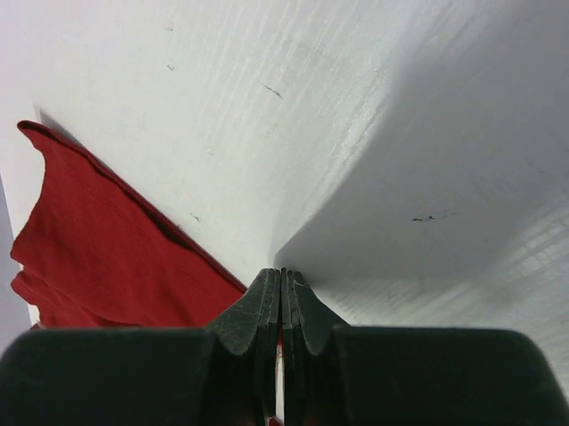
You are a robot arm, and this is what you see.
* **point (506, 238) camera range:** 0.093 meters.
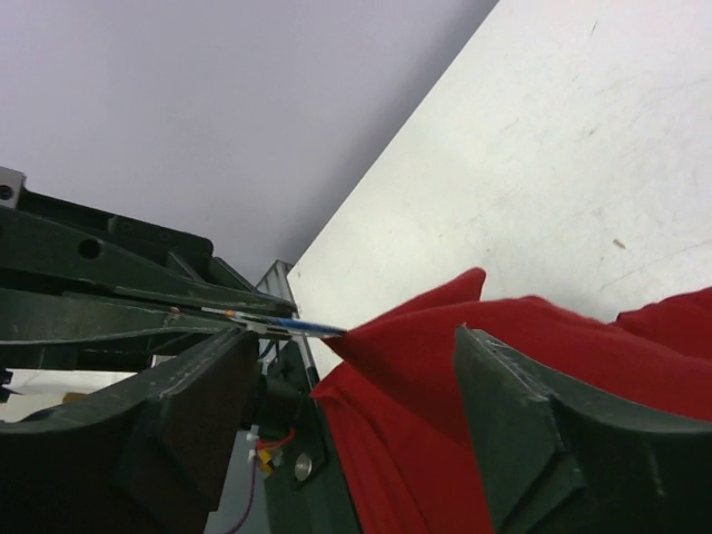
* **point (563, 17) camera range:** 0.495 meters.
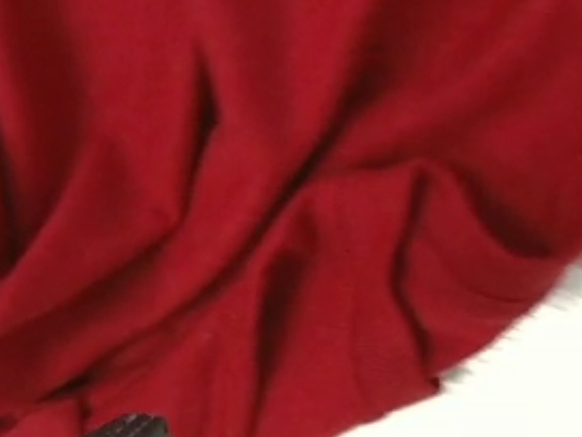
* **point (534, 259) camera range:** 0.196 meters.
